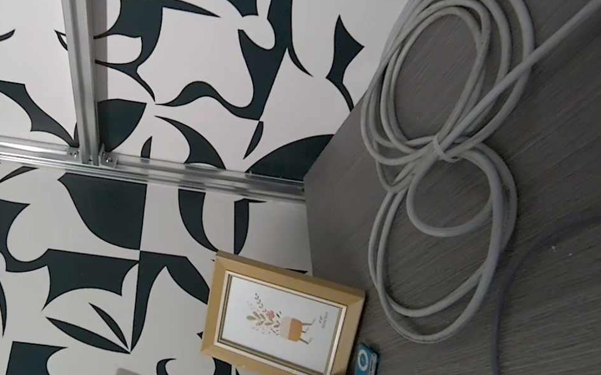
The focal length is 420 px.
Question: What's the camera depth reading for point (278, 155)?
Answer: 758 mm

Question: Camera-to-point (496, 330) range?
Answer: 379 mm

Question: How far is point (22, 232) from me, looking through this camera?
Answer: 608 mm

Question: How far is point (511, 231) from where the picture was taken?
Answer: 378 mm

